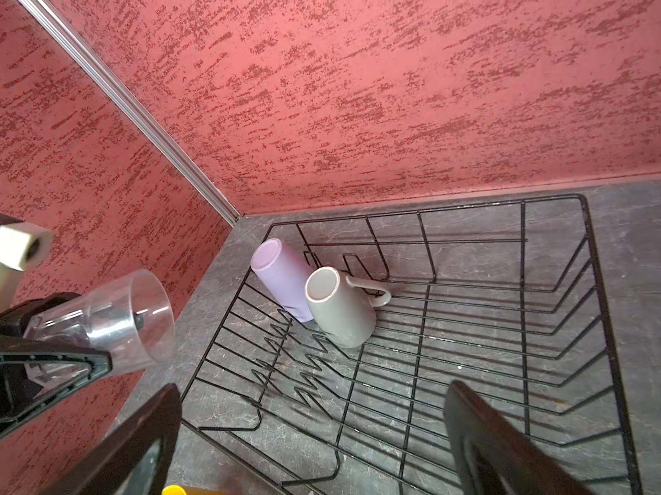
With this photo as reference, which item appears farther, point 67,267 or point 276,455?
point 67,267

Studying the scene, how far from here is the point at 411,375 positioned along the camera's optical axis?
1.207 feet

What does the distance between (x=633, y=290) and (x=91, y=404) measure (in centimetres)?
97.3

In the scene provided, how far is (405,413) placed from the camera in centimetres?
36.3

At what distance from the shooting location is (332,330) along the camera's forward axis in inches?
14.99

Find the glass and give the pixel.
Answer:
[122,316]

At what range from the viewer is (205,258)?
839 mm

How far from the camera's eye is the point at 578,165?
0.447m

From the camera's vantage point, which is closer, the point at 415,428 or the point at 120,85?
the point at 415,428

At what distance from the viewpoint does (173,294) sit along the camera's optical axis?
757 millimetres

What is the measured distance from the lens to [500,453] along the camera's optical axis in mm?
73

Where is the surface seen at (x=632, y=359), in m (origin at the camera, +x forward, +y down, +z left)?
(0.309, 0.105, -0.303)

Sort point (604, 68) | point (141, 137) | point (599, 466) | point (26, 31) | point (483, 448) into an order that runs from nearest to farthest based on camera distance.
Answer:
point (483, 448), point (599, 466), point (604, 68), point (26, 31), point (141, 137)

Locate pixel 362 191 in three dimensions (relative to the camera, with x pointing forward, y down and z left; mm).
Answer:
(634, -118, -68)

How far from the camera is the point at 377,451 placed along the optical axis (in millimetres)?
353

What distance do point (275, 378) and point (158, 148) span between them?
64.1cm

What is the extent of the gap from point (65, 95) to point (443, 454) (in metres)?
0.903

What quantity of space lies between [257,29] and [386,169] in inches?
12.46
